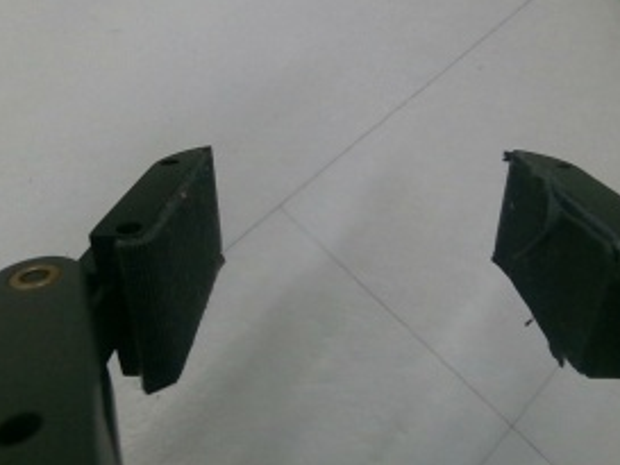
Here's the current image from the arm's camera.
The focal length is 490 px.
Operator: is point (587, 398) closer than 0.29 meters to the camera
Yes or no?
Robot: yes
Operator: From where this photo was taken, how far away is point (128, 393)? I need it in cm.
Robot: ~13.6 centimeters
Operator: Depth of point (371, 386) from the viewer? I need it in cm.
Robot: ~13.6 centimeters
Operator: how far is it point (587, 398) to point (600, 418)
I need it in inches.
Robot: ~0.2 inches
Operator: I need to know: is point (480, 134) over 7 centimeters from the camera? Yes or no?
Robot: yes
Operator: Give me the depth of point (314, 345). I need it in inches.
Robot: ~5.5 inches
